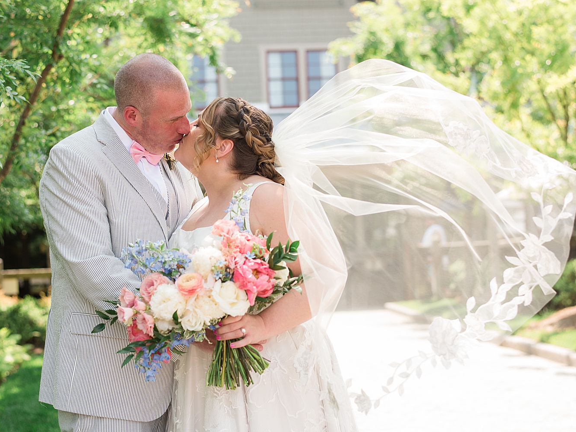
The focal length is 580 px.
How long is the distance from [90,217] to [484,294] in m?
1.98

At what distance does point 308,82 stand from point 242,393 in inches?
642

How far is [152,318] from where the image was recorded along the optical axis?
232 centimetres

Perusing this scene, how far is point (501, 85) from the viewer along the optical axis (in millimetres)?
9723

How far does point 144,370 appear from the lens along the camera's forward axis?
2.47m

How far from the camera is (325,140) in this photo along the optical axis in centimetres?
302

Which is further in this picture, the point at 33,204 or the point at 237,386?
the point at 33,204

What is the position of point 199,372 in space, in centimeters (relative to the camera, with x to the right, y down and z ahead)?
(-43, 76, 282)

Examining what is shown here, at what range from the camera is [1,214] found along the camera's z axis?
6.20 m

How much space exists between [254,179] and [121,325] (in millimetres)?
971

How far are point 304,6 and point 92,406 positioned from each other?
55.3 ft

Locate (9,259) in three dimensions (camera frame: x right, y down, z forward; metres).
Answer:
(-9.46, 1.47, 19.78)

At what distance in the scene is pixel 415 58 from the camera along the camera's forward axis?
1299 cm

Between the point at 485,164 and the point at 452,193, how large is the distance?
225mm

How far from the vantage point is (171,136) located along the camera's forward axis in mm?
3123

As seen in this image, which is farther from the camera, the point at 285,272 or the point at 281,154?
the point at 281,154

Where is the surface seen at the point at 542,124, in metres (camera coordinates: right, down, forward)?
(5.25, -1.88, 12.01)

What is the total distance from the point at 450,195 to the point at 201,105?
613 inches

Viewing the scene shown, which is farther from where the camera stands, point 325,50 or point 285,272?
point 325,50

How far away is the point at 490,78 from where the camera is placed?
1033 centimetres

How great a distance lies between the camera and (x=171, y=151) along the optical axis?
3.21 meters

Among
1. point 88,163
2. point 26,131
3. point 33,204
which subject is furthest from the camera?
point 33,204

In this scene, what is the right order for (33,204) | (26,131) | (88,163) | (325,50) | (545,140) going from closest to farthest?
(88,163) < (26,131) < (33,204) < (545,140) < (325,50)
